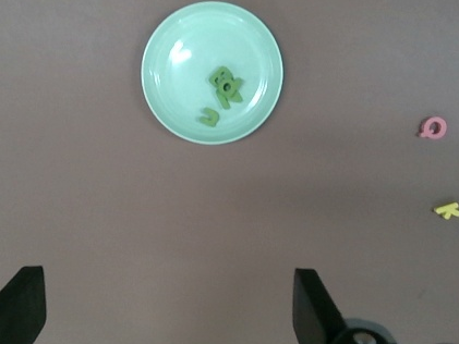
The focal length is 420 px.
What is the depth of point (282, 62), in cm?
61.6
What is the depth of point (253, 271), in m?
0.665
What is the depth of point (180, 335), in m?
0.685
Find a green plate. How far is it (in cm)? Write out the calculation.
Pixel: (205, 36)
Edge pixels: (212, 2), (212, 144)
Span in pixels = 144 - 2 = 142 px
Physical span ~ 20.0 cm
Distance = focal length * physical span / span in pixels = 420 * 20.0 / 142 = 59.2 cm
